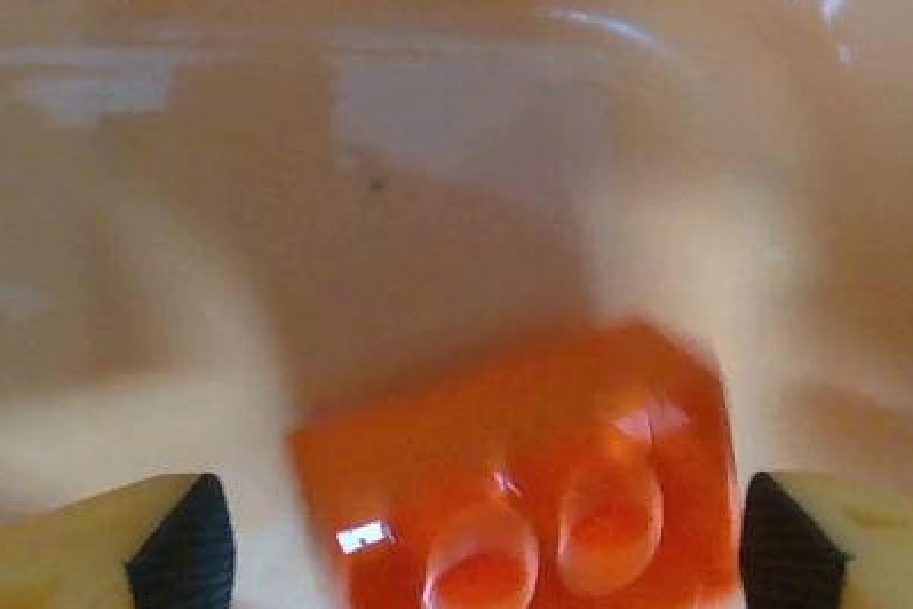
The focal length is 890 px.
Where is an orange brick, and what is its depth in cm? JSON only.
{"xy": [525, 520], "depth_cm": 9.7}
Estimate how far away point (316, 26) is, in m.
0.109
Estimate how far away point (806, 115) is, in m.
0.116
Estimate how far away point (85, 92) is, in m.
0.104
